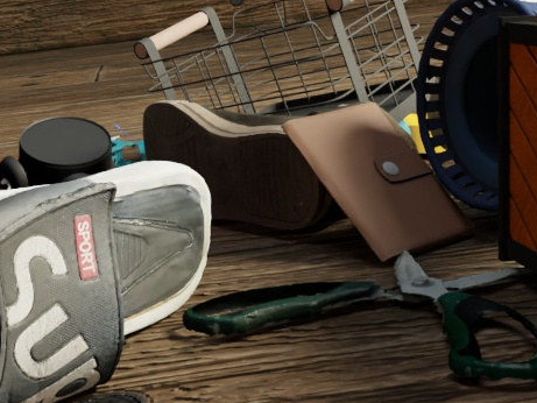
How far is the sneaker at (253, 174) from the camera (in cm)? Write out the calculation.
Edges: (147, 157), (326, 187)
Real size across the view ≈ 14.2 cm
Apparent size = √((326 − 147)² + (187 − 157)²) = 181 px
Focal length ≈ 1070 px
Distance from the camera = focal length × real size ÷ apparent size = 1070 × 14.2 ÷ 181 = 83.9 cm
